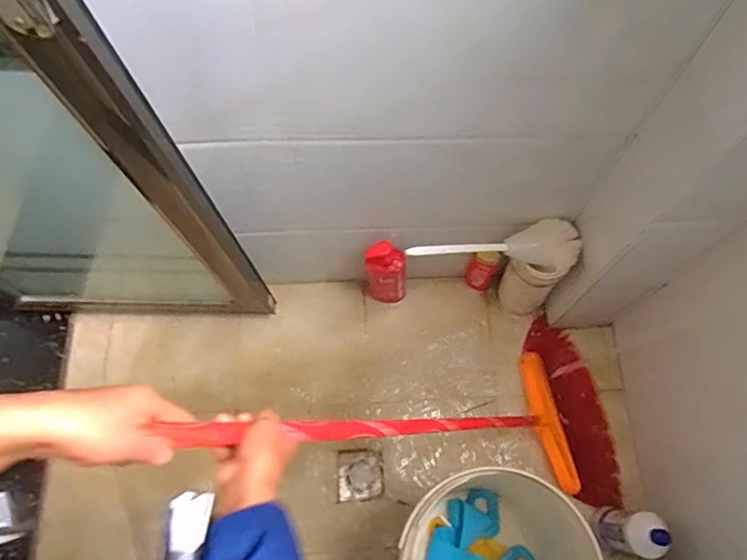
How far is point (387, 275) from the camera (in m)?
1.16
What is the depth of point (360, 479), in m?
1.16
